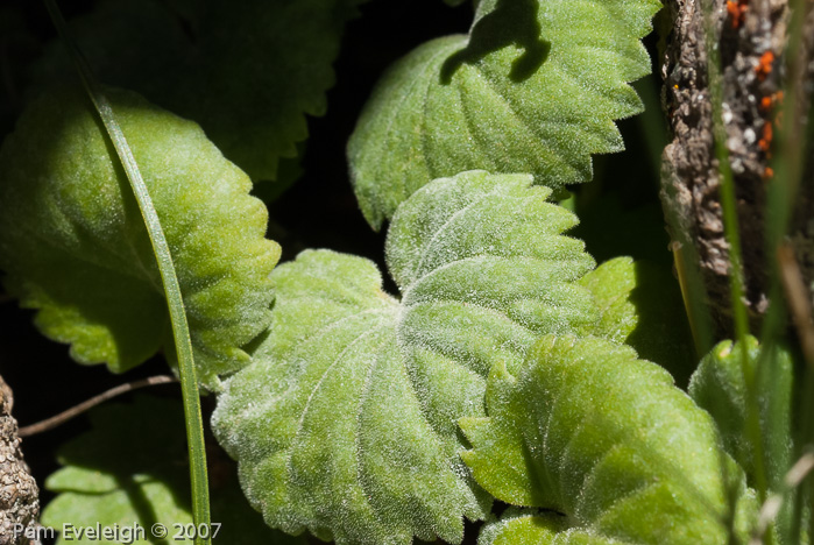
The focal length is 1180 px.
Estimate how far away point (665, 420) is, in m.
0.12
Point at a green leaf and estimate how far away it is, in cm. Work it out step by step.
Location: (731, 407)
Endpoints: (727, 341), (790, 523)
Apparent span = √((790 - 727)² + (523 - 341)²) = 193 px
Actual span ≈ 1.9 cm
Distance from the camera = focal length × actual span / apparent span = 1180 × 1.9 / 193 = 11.6 cm
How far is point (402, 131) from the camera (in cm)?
15.5
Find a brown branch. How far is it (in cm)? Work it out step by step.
Location: (93, 403)
Endpoints: (19, 434), (174, 376)
Apparent span = √((174 - 19)² + (434 - 376)²) = 165 px
Actual span ≈ 2.2 cm
Distance from the camera = focal length × actual span / apparent span = 1180 × 2.2 / 165 = 15.7 cm
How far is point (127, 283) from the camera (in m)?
0.16
